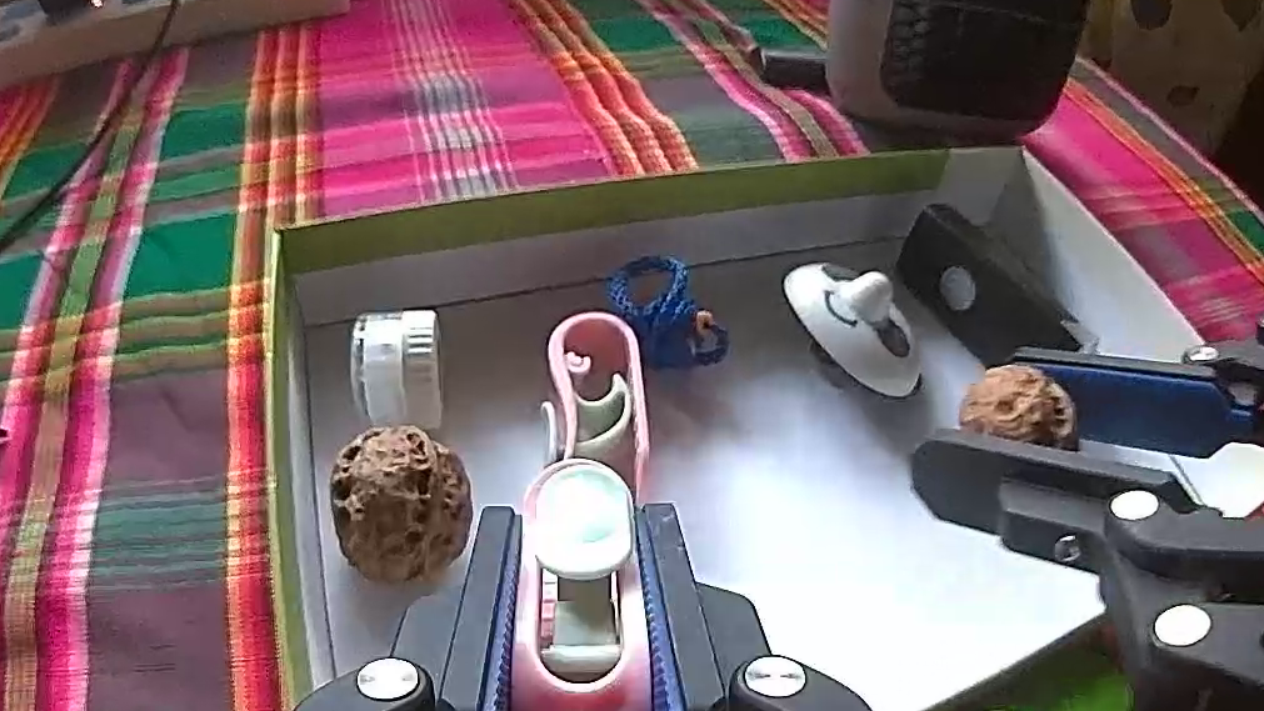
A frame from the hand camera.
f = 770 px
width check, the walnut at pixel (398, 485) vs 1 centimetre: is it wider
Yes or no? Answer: yes
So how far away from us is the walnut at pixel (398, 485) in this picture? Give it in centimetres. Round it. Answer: 14
